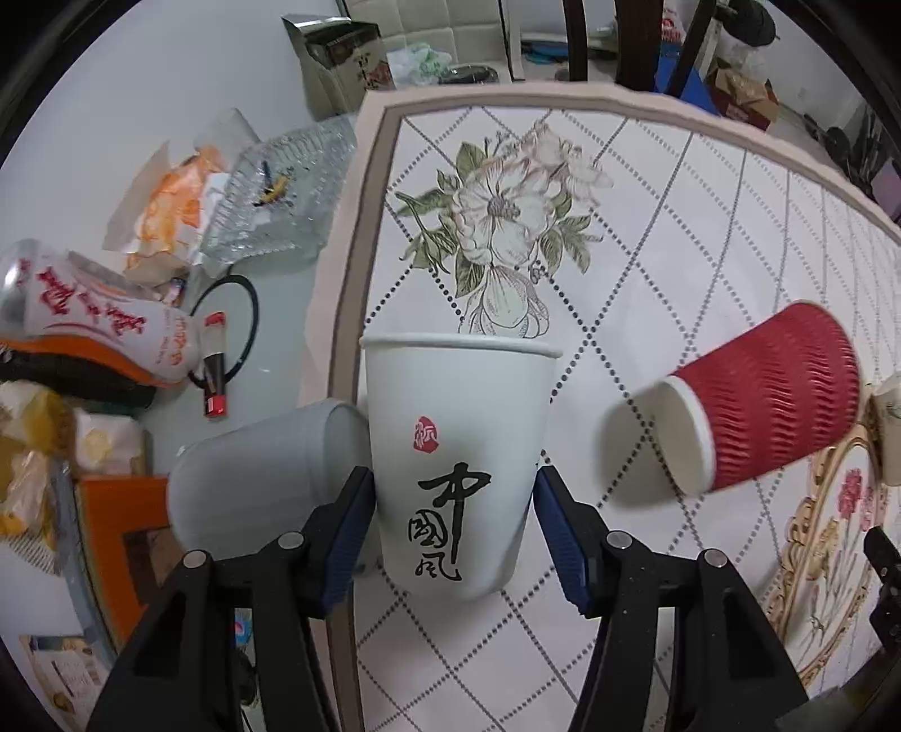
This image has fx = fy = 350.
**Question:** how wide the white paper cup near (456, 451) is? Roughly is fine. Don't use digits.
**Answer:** Five centimetres.

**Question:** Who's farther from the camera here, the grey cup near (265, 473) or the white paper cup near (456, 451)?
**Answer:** The grey cup.

